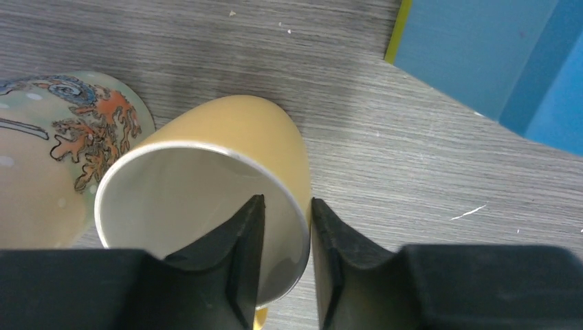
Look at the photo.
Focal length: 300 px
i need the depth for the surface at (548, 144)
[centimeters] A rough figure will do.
6
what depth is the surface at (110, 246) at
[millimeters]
114
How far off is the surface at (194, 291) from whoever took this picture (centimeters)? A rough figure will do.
5
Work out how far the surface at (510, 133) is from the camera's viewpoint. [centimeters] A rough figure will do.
18
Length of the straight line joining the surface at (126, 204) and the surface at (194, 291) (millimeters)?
91
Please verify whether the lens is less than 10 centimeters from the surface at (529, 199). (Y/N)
N
